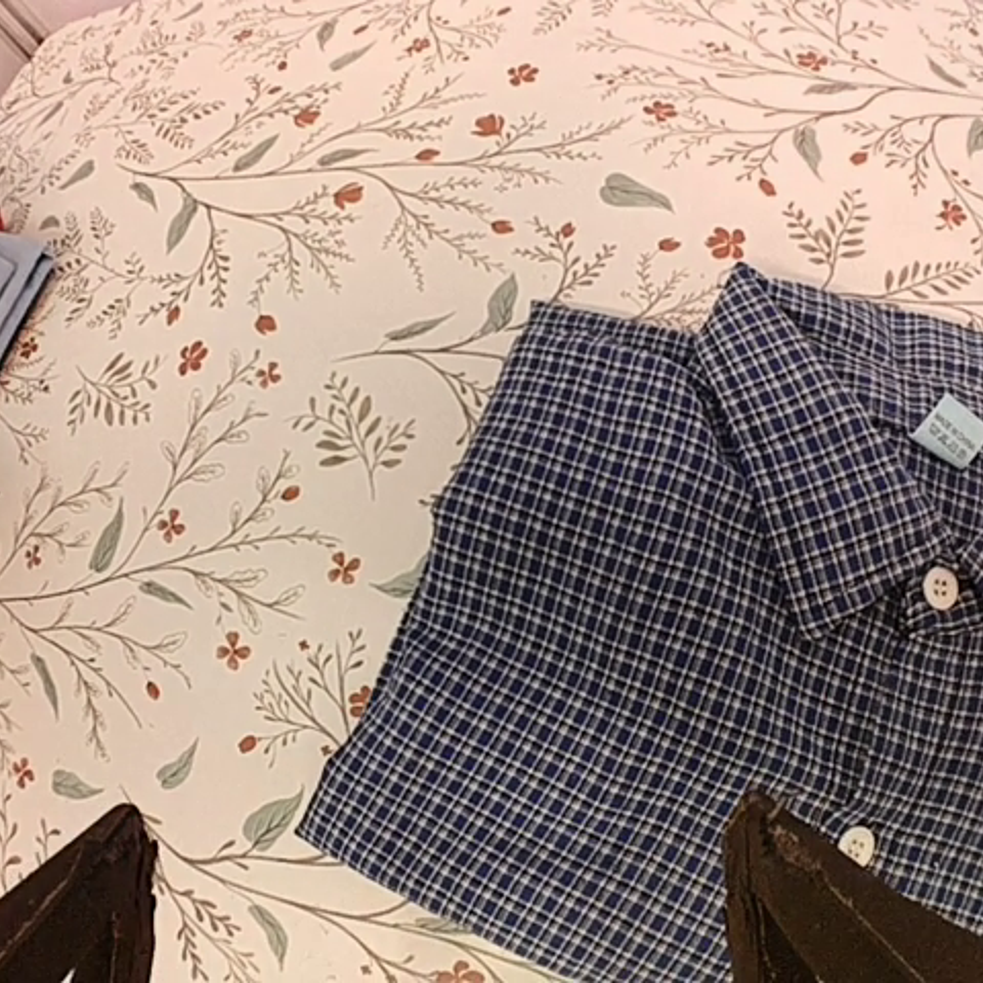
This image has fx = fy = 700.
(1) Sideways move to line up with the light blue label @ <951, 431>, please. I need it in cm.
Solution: 15.4 cm right, more or less.
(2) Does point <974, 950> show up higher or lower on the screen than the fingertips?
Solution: In the picture, point <974, 950> appears lower than the fingertips.
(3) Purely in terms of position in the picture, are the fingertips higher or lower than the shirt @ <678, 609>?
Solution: The fingertips are lower in the picture.
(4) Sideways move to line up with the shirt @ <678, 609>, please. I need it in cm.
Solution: 6.7 cm right, more or less.
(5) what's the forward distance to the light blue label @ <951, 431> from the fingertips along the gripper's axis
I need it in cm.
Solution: Something like 9.6 cm.
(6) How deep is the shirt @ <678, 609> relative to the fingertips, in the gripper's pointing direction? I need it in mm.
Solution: That'd be 87 mm.
